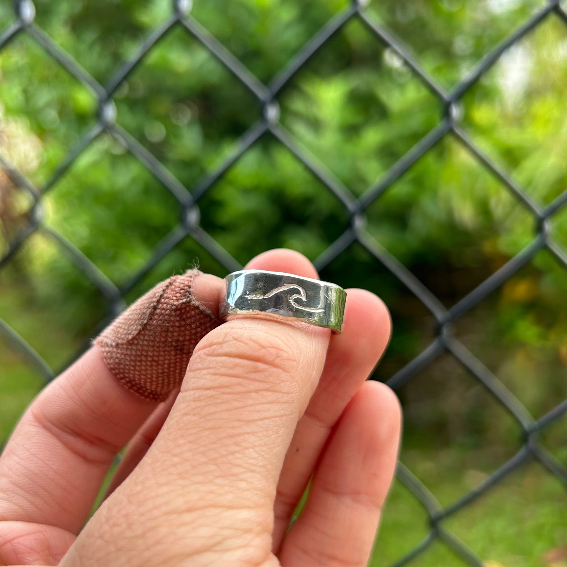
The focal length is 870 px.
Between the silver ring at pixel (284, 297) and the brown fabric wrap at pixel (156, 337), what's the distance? around 3.0 centimeters
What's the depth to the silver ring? around 14.8 centimeters
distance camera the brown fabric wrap around 16.4 centimeters
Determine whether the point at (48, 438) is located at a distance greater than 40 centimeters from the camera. nope
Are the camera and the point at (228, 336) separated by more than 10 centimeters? yep
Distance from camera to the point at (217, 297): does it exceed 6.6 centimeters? yep
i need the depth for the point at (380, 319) around 18.1 centimeters
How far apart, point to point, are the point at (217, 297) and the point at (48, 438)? around 5.4 centimeters
